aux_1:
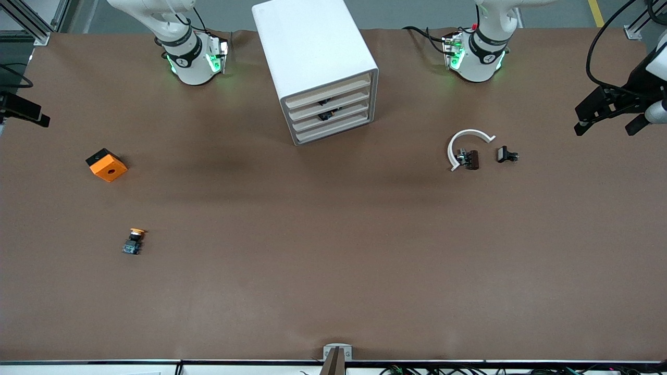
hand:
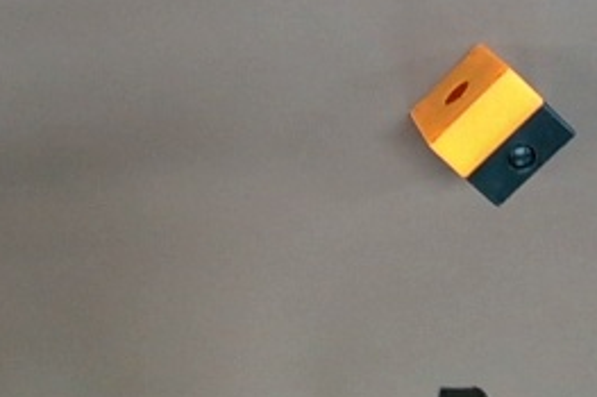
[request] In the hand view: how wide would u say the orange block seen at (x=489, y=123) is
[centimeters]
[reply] 8.9 centimetres
